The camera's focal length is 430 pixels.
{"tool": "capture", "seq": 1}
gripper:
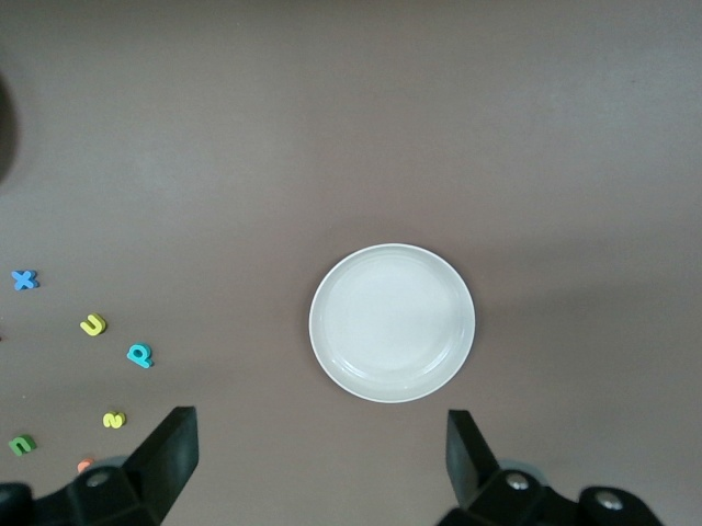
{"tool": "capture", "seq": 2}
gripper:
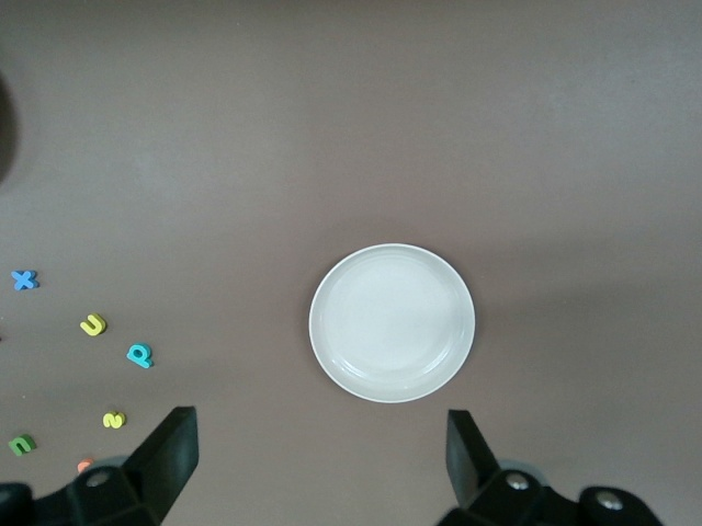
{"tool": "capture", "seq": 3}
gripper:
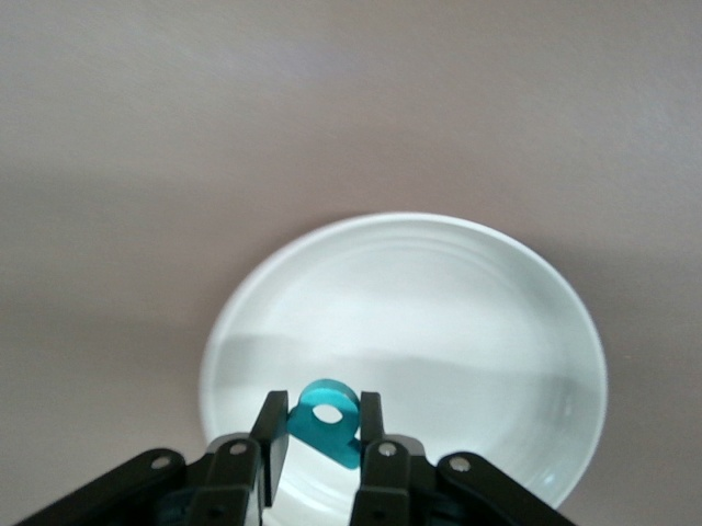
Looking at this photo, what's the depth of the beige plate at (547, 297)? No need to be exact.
Approximately 202 millimeters.

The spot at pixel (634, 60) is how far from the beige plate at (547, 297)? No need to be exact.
Approximately 114 millimeters.

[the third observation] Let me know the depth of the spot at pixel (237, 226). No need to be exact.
Approximately 213 millimeters.

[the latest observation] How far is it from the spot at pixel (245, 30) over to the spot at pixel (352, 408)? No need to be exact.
Approximately 170 millimeters.

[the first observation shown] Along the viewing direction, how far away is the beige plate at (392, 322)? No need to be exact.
Approximately 529 millimeters.

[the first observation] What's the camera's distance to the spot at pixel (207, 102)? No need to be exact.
Approximately 491 millimeters.

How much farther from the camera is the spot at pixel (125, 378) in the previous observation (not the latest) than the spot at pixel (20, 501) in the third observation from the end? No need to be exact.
448 millimeters.

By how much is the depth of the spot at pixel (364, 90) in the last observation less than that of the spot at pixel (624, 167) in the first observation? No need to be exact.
300 millimeters.

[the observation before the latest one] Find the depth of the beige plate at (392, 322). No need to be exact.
Approximately 529 millimeters.

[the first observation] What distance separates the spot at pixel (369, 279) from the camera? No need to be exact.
Approximately 518 millimeters.

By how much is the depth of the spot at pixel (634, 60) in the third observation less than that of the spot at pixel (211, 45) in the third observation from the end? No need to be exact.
292 millimeters.

